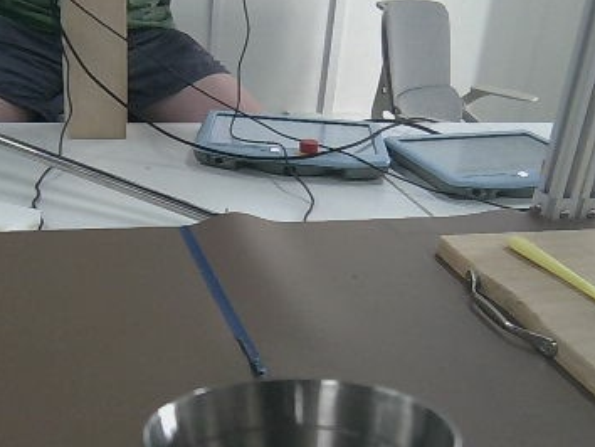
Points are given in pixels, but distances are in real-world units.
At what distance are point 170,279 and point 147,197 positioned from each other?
37.6cm

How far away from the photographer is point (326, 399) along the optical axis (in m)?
0.204

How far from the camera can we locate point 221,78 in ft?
5.139

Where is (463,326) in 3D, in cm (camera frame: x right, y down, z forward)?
(12.2, 7.7, 58.7)

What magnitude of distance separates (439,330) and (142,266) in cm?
23.7

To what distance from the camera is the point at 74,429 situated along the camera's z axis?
0.424m

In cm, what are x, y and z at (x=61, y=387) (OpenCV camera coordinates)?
(-14.3, 9.9, 45.9)

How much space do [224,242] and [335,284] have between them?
112 millimetres

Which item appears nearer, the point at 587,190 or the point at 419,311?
the point at 419,311

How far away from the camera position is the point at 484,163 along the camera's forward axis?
1242mm

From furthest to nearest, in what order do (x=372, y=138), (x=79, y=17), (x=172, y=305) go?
(x=372, y=138), (x=79, y=17), (x=172, y=305)

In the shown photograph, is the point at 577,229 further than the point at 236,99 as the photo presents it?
No

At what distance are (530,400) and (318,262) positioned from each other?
8.71 inches

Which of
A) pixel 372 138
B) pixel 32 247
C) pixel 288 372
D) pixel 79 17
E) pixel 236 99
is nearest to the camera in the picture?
pixel 288 372

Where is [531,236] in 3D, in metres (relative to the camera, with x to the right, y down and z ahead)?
(0.211, 0.012, 0.730)

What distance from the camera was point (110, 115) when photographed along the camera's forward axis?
49.13 inches

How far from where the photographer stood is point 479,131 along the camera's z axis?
148.2 centimetres

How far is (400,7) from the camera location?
222.0 centimetres

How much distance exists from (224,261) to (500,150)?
79.3 centimetres

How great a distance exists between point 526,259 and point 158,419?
0.534 metres

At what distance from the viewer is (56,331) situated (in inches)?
20.34

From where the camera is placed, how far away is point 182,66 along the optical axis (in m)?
1.555
